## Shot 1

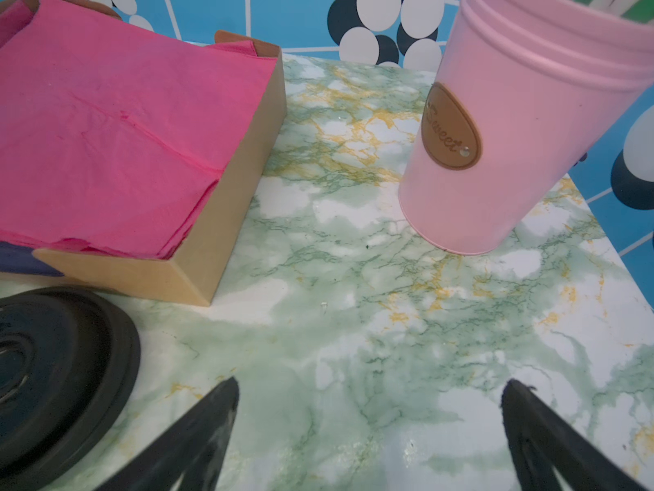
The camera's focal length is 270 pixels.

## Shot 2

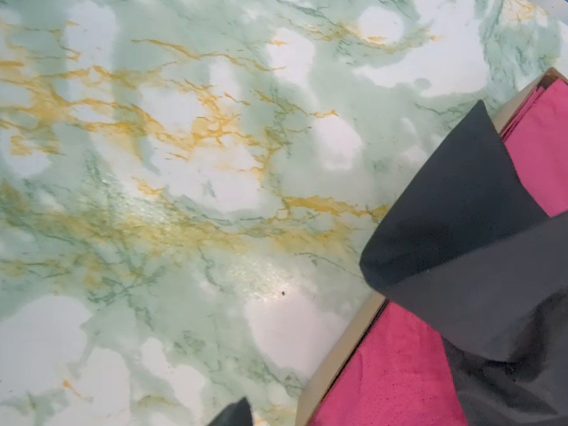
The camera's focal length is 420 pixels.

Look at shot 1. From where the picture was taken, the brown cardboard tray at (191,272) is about 16.0 cm away.
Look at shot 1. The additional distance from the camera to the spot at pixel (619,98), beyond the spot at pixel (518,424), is 3.6 cm.
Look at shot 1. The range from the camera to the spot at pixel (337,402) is 16.0 cm.
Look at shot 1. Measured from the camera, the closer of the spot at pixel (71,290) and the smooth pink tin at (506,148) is the smooth pink tin at (506,148).
